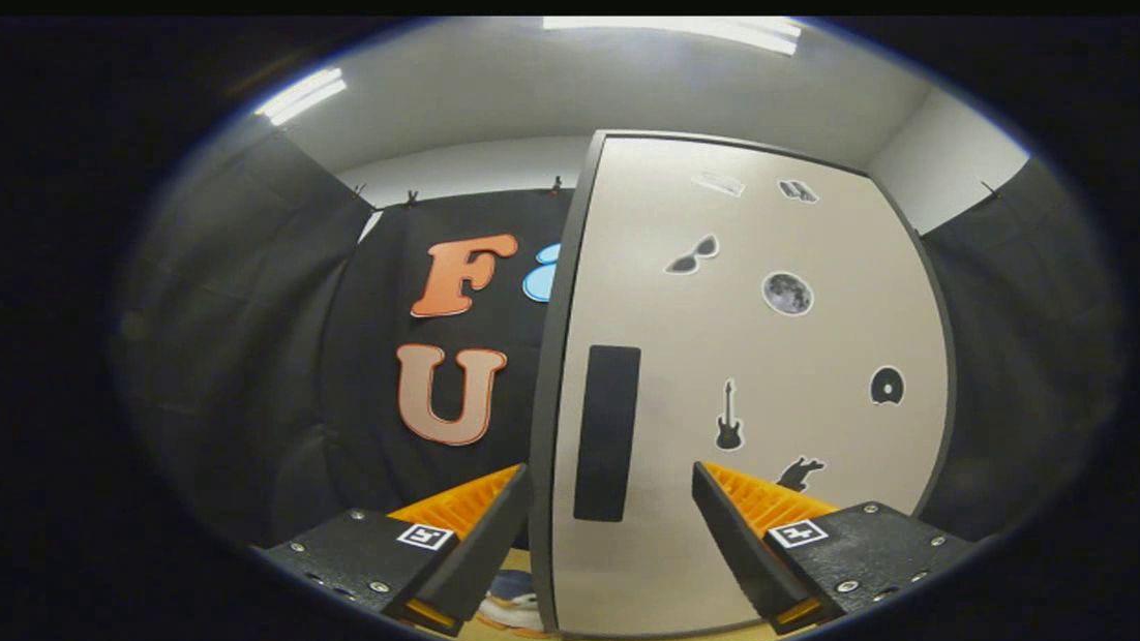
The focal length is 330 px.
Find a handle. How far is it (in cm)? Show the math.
Position in the image: (607, 431)
Opposite edges: (581, 430), (632, 436)
Size in the image = sqrt((632 - 581)**2 + (436 - 430)**2) = 51 px
Real size ~ 3.8 cm
Depth = focal length * real size / size in the image = 330 * 3.8 / 51 = 24.6 cm
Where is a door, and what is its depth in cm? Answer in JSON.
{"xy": [774, 396], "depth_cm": 23.0}
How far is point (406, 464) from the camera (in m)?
0.649
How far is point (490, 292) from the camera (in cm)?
77.5
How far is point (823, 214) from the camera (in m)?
0.282
